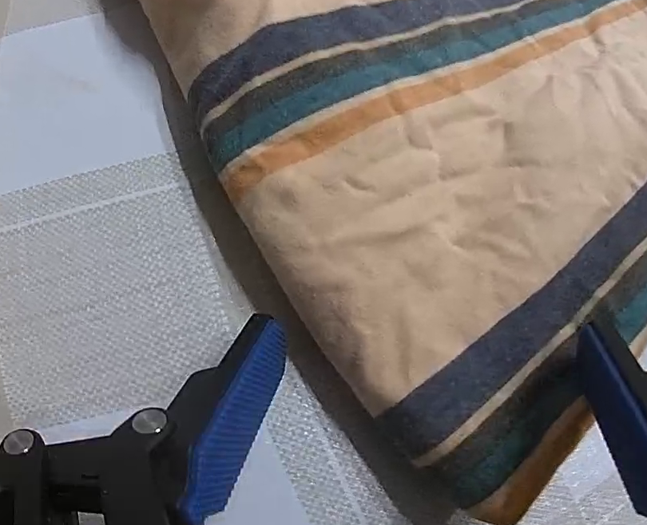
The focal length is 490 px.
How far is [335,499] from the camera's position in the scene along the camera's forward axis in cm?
12.5

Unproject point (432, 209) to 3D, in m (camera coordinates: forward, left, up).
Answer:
(0.138, -0.031, 0.015)

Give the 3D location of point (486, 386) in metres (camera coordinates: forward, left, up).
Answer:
(0.118, -0.040, -0.032)

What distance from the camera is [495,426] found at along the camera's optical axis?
115mm

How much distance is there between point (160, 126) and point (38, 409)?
0.100 meters

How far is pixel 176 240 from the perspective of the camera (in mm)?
146

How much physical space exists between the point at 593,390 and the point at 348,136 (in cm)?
9.7

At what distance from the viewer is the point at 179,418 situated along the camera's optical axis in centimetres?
8.6

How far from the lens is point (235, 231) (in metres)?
0.151

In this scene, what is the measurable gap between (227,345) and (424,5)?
0.143m

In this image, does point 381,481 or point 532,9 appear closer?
point 381,481

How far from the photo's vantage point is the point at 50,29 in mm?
167

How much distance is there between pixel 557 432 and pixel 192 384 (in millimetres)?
92

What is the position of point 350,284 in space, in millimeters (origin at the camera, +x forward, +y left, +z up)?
(127, -7, -6)

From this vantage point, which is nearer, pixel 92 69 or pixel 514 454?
pixel 514 454

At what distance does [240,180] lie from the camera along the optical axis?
0.139 meters

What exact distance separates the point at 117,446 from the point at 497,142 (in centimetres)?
14.0

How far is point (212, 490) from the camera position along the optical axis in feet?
0.254

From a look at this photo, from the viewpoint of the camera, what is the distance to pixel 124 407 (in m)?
0.126

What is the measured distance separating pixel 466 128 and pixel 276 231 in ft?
0.234
